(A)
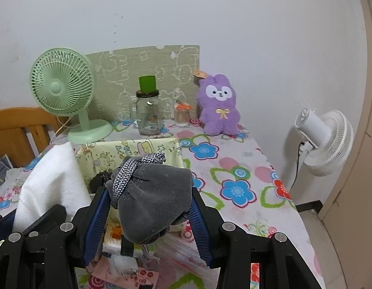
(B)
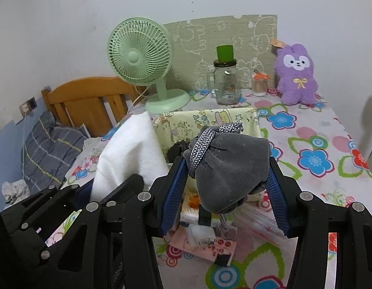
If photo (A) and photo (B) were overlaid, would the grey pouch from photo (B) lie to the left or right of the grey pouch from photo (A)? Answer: Right
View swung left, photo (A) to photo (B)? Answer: Yes
